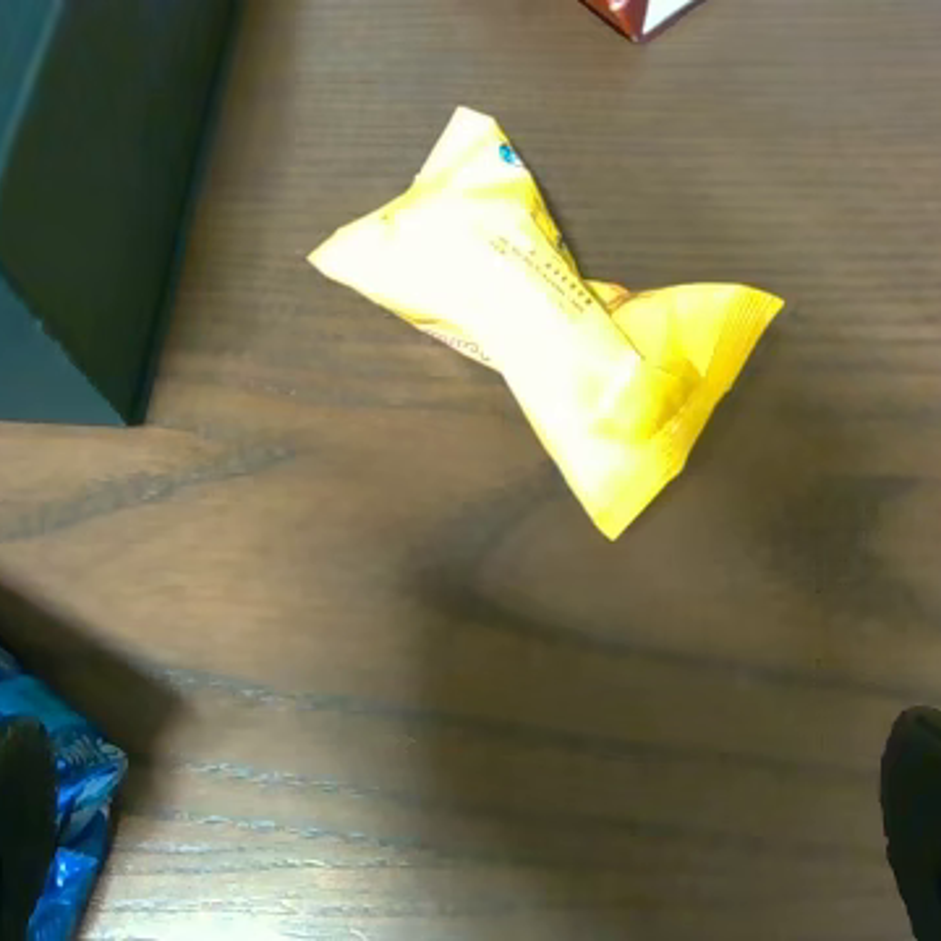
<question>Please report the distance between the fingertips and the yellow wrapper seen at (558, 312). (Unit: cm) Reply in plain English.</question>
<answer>The yellow wrapper seen at (558, 312) is 12.3 centimetres away.</answer>
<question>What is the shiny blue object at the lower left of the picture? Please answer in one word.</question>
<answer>Wrapper</answer>
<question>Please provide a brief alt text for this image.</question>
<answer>Yellow packet on a wooden surface</answer>
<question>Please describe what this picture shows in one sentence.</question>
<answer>A crumpled yellow packet lies on a brown wood-grain surface, with a dark green object at the upper left, a shiny blue wrapper at the lower left, part of a red and white item at the top edge, and dark gripper fingers at the lower edges.</answer>
